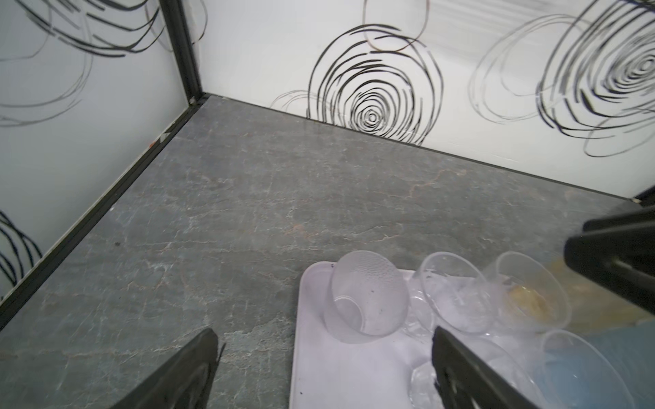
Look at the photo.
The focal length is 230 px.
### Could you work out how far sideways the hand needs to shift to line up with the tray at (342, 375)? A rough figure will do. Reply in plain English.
The side-to-side move that centers the gripper on the tray at (342, 375) is 20 mm right.

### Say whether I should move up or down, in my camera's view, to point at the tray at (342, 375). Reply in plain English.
In this camera frame, the fingers aim at the tray at (342, 375) once they move down.

